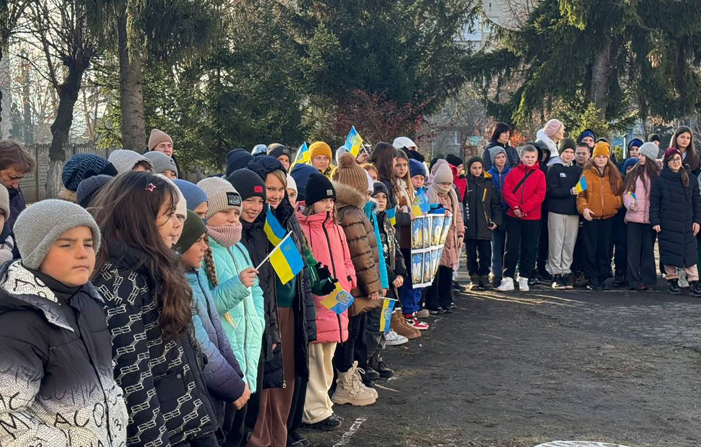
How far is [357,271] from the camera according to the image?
694 cm

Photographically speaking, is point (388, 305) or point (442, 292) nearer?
point (388, 305)

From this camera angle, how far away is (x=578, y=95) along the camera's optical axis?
1012 inches

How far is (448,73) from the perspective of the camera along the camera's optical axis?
3091cm

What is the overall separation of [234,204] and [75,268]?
1.82 meters

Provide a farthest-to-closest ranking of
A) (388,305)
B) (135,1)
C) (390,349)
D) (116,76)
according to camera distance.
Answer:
(116,76) → (135,1) → (390,349) → (388,305)

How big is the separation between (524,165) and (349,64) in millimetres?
17355

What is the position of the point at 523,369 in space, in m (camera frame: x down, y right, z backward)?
(1.36, 1.60, -8.10)

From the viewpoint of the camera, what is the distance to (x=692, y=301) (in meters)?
11.9

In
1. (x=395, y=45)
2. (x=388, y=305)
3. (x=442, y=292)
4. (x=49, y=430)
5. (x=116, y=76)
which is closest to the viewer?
(x=49, y=430)

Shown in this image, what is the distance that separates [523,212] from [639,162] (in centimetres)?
186

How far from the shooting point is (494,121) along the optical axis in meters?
37.7

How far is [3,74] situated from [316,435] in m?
56.4

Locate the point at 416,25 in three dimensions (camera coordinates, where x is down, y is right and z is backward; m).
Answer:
(-7.13, 2.39, -31.50)

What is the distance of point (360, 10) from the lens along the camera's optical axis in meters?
29.8

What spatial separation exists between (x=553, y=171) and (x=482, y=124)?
44.6 meters

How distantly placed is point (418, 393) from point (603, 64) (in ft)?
65.0

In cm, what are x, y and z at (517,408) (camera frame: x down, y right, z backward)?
(145, 131, -684)

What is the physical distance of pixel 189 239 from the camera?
13.2 ft

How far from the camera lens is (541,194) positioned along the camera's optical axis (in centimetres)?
1252

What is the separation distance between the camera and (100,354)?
299 cm

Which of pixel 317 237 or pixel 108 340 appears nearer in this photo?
pixel 108 340

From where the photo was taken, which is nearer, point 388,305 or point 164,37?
point 388,305
